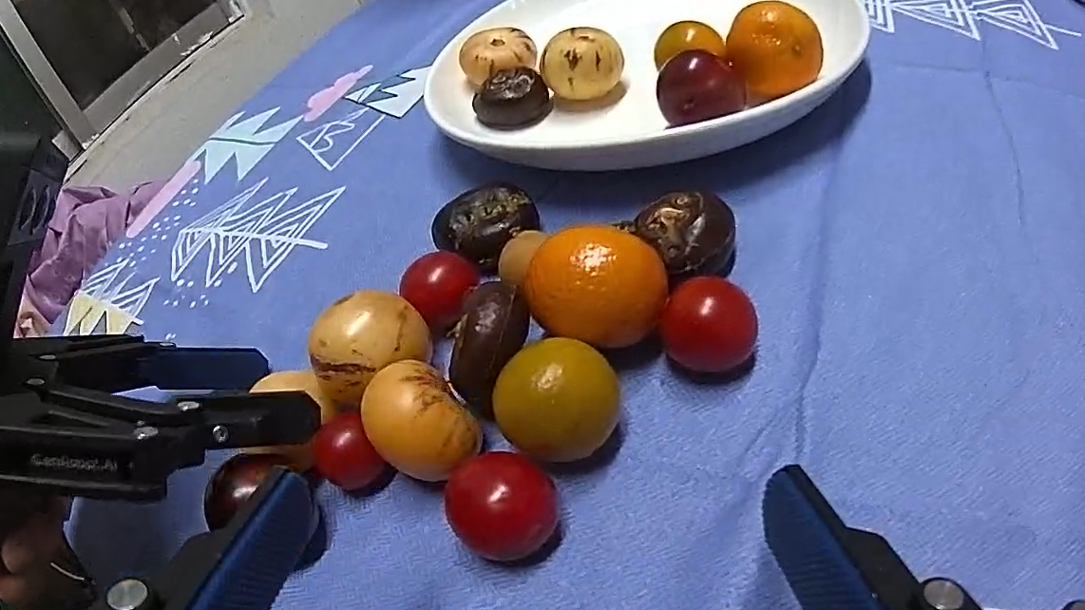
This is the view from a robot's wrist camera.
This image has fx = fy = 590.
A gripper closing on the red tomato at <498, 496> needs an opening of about 1.2 inches.
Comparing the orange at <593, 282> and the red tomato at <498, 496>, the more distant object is the orange.
